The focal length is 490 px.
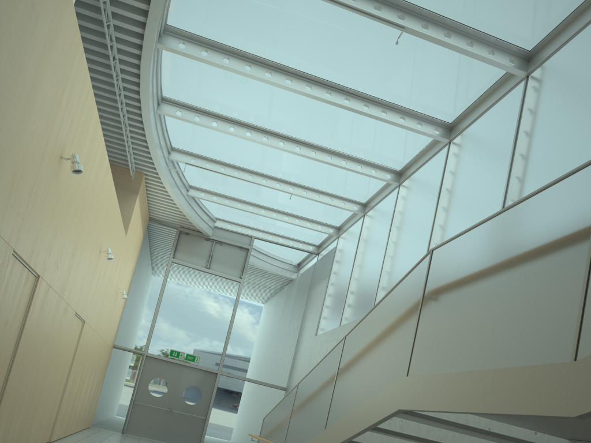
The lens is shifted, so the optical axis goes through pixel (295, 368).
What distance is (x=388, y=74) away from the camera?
6.71 metres

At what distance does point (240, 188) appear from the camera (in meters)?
11.3

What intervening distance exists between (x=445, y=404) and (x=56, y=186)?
4283 millimetres

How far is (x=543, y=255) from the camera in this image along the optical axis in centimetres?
250

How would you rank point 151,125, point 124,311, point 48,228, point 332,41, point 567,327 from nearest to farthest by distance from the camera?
point 567,327, point 48,228, point 332,41, point 151,125, point 124,311

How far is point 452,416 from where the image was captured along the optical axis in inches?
222

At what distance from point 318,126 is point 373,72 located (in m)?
1.65

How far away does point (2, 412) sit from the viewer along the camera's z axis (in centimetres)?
505

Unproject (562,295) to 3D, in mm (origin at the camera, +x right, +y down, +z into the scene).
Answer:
(1254, -344, 2304)

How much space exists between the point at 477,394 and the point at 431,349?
27.8 inches

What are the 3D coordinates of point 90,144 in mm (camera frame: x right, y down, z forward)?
(-2372, -2595, 5685)

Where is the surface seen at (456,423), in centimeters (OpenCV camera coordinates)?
(125, 43, 381)

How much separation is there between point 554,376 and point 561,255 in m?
0.62

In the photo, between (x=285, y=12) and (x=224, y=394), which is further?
(x=224, y=394)

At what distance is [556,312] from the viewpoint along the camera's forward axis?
7.59 feet

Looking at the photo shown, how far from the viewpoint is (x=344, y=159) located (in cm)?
903

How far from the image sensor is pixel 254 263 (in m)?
13.7

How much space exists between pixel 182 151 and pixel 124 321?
4.74 meters

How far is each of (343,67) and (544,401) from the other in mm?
6220

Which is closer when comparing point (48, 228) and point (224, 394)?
point (48, 228)

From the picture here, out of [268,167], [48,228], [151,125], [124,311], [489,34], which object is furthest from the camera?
[124,311]

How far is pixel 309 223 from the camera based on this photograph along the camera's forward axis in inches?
497

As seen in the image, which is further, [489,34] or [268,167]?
[268,167]
